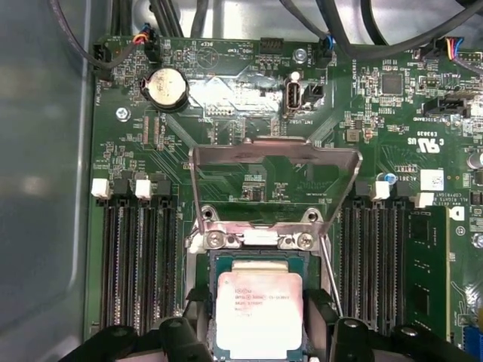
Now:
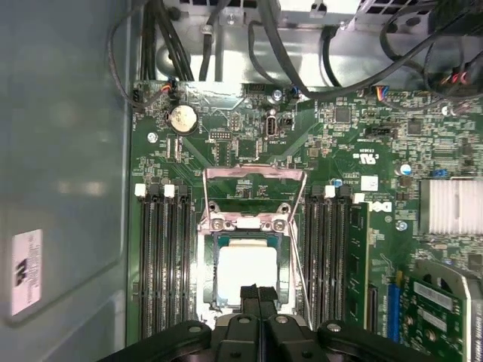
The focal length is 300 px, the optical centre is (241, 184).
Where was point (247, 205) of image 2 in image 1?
[258, 211]
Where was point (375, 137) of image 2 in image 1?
[439, 115]
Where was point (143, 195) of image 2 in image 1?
[105, 196]
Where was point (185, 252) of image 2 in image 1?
[168, 279]
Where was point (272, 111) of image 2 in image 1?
[295, 74]
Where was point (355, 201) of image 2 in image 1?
[419, 205]
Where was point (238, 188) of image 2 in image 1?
[246, 186]
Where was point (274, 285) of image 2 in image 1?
[299, 329]
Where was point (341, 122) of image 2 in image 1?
[390, 94]
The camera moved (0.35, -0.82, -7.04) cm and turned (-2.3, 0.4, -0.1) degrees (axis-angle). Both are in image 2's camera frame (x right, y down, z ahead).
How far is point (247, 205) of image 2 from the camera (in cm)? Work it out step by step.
Match in image 1: (258, 211)
Lens distortion: small
Corrected for the turn = (258, 211) rotated by (2.3, -0.4, 0.1) degrees = (256, 199)
Disparity in x = 256 − 247 = 9 px, too small to triangulate
Depth ≈ 23.1 cm
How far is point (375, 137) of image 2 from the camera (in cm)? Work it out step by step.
Match in image 1: (439, 115)
Lens distortion: small
Corrected for the turn = (439, 115) rotated by (2.3, -0.4, 0.1) degrees = (438, 103)
Disparity in x = 438 − 375 = 63 px
Pixels from centre = 438 − 241 = 197 px
Depth = (focal length × move right − pixels from centre × move ahead) ÷ disparity = (300 × 0.35 − 197 × (-7.04)) ÷ 63 = (105 − (-1386.88)) ÷ 63 = 1491.88 ÷ 63 = 23.7 cm
